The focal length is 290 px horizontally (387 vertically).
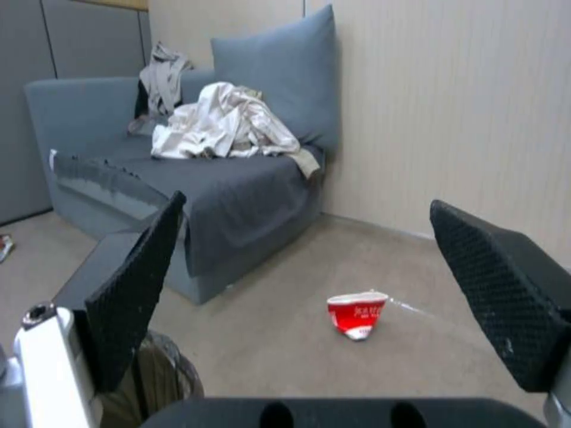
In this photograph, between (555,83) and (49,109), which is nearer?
(555,83)

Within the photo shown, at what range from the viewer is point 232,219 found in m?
0.87

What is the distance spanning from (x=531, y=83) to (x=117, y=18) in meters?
2.08

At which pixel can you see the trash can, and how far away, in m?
[163, 371], 0.358 m

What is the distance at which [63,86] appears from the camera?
1.48 metres

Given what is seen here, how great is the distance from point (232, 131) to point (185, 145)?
18.4 cm

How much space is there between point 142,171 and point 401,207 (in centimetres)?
98.6

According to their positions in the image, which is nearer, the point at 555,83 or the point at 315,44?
the point at 555,83

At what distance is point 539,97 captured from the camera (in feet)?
2.87

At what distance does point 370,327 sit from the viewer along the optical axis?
734 mm

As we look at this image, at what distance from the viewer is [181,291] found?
0.92 m

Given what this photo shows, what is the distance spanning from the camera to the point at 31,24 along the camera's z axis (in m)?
1.47

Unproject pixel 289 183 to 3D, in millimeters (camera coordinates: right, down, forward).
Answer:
(11, -92, 1065)

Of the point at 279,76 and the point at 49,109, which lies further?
the point at 49,109

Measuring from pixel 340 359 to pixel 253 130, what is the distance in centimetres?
72.6

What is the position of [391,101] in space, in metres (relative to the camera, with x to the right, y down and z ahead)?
(0.409, -0.341, 1.129)

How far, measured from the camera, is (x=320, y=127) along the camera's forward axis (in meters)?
1.20

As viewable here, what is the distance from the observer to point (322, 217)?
140.2 centimetres
